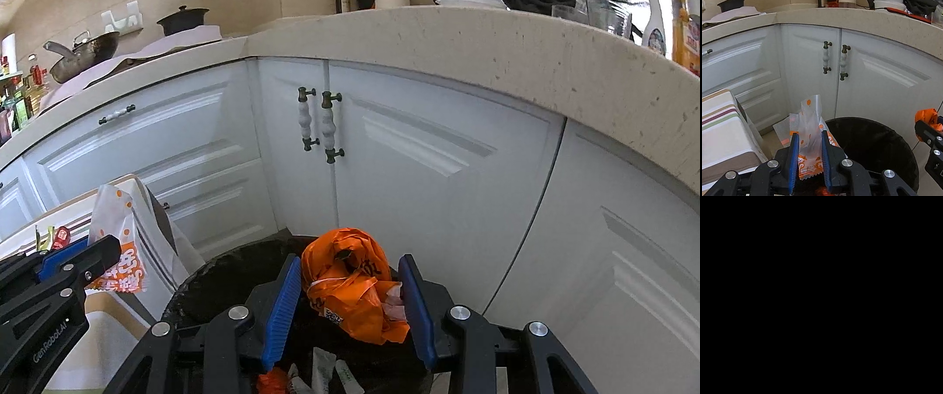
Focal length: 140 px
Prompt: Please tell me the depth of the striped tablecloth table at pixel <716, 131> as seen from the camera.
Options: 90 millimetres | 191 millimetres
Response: 191 millimetres

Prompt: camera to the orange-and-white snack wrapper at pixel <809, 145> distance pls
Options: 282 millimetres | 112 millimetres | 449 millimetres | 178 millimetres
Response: 112 millimetres

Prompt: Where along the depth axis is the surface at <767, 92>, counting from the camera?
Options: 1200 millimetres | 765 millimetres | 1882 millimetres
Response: 765 millimetres

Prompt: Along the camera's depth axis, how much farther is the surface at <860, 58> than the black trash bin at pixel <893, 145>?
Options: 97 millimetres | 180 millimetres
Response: 97 millimetres

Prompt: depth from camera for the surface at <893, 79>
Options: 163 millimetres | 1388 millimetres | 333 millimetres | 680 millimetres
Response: 333 millimetres

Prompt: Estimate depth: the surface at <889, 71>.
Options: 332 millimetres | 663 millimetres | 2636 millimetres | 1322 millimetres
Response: 332 millimetres

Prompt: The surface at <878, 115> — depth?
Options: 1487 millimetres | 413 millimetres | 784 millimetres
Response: 413 millimetres

